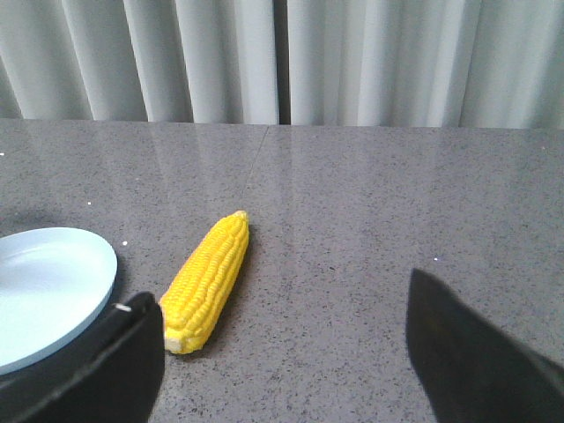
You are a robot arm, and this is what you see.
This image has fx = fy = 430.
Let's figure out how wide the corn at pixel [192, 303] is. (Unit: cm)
4.6

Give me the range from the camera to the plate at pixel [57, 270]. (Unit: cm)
44.7

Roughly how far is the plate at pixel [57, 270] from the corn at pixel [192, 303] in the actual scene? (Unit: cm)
18.8

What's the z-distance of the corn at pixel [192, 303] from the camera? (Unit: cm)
34.5

